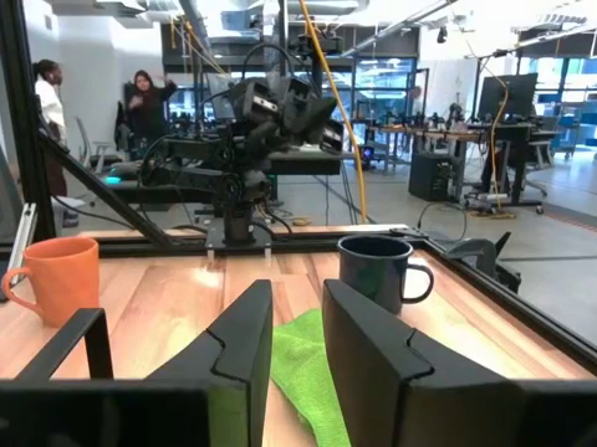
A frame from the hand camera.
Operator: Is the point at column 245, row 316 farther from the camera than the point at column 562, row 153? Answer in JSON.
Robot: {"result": false}
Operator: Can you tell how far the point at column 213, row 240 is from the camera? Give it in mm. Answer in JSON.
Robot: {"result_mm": 762}
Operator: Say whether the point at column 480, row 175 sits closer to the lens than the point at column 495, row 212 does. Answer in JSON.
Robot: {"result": false}
